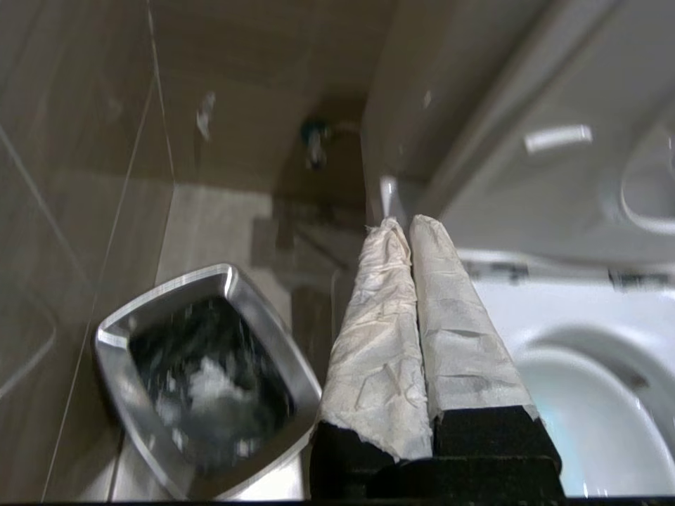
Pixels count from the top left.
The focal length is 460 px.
The camera depth at point (242, 266) is 83.9 cm.
Of the pair point (100, 76) and point (333, 227), the one farther out is point (333, 227).
In this image, the depth of point (322, 252) is roughly 88.7 cm.
The photo places point (635, 83) at a depth of 24.8 cm.
